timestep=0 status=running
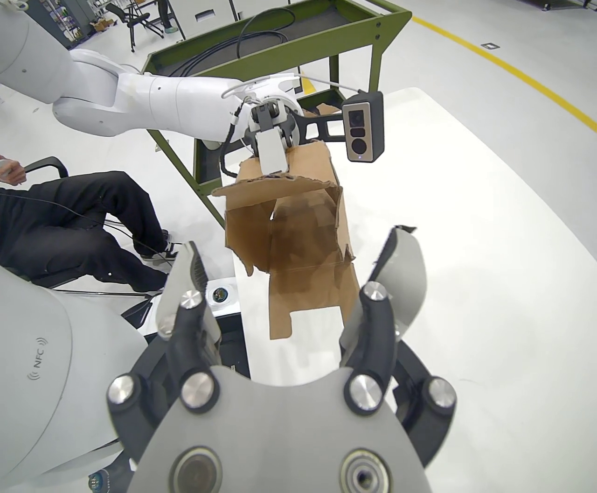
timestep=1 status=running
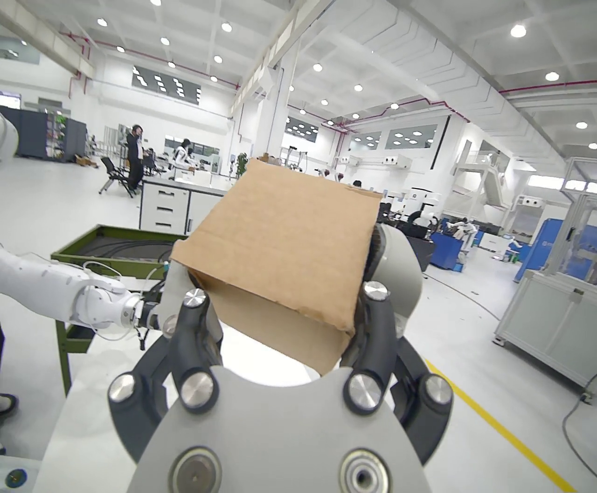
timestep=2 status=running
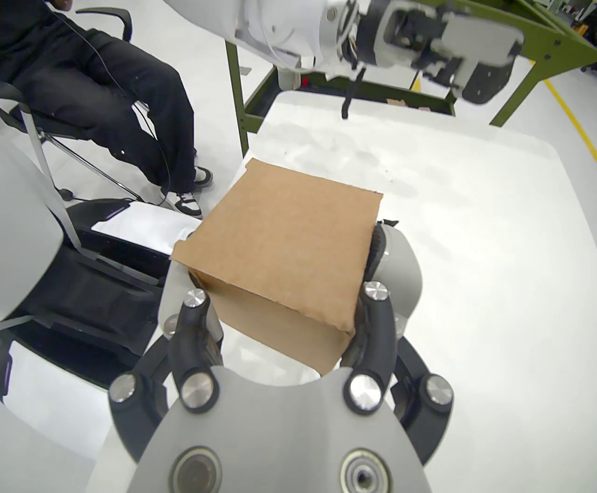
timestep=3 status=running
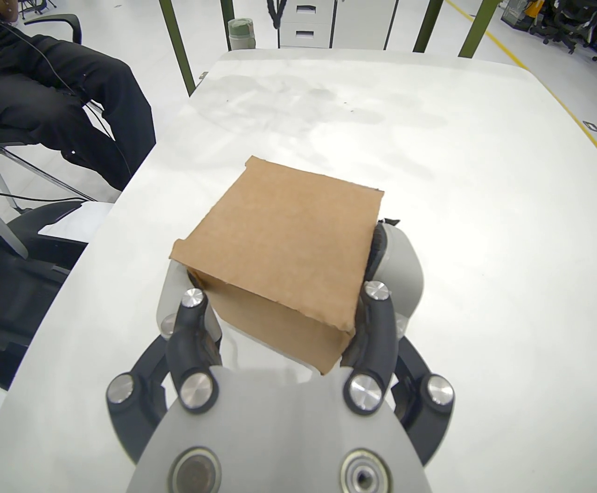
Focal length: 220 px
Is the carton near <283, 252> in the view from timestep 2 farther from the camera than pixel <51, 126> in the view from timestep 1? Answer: No
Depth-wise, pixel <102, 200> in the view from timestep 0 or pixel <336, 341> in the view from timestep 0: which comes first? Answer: pixel <336, 341> in the view from timestep 0
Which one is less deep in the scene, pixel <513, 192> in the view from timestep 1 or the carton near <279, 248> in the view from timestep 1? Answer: carton near <279, 248> in the view from timestep 1
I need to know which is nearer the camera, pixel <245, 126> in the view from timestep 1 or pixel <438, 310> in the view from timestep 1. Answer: pixel <438, 310> in the view from timestep 1
